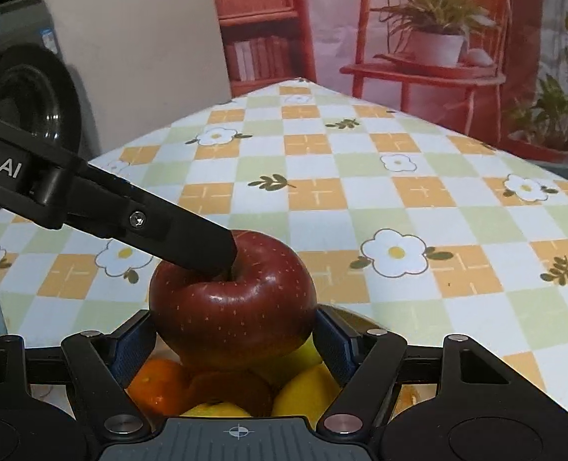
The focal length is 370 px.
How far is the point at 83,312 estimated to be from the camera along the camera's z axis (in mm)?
260

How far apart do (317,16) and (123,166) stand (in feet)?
1.96

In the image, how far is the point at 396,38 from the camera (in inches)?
31.09

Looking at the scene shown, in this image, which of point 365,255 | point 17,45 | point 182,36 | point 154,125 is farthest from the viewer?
point 154,125

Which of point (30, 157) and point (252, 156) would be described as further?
point (252, 156)

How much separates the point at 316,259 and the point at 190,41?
1.05 m

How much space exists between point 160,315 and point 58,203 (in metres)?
0.06

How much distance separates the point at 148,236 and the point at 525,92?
3.595 ft

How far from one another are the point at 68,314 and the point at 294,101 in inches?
18.33

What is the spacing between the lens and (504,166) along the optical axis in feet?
1.31

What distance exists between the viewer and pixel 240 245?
0.463 feet

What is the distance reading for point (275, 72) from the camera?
0.85 metres

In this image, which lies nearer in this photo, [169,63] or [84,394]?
[84,394]

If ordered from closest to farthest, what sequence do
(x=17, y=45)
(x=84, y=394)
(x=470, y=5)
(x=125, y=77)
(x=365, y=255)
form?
1. (x=84, y=394)
2. (x=365, y=255)
3. (x=470, y=5)
4. (x=17, y=45)
5. (x=125, y=77)

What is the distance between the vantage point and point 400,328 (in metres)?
0.24

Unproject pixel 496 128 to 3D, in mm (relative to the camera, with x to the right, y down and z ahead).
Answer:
(614, -283, 909)

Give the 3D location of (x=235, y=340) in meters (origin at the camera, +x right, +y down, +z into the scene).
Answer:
(-0.016, 0.037, 0.121)

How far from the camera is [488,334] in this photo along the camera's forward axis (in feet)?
0.74

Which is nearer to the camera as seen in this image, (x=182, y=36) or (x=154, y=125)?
(x=182, y=36)

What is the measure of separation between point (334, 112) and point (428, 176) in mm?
208

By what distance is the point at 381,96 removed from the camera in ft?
2.92

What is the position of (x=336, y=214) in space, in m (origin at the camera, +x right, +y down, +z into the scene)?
(0.048, -0.014, 0.340)

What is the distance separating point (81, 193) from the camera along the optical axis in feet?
0.27
